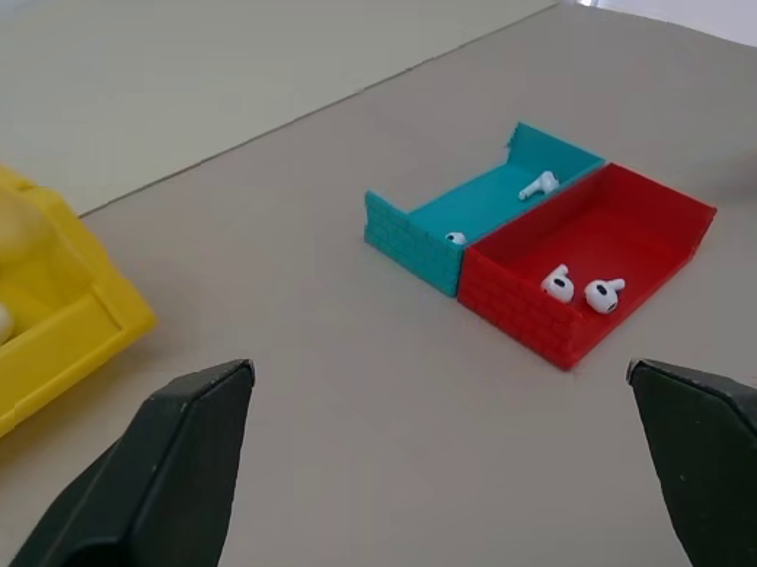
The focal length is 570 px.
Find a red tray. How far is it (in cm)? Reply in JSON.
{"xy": [617, 224], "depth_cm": 36.0}
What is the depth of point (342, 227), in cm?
34.7
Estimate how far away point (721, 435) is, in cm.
7.6
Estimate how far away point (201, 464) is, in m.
0.075
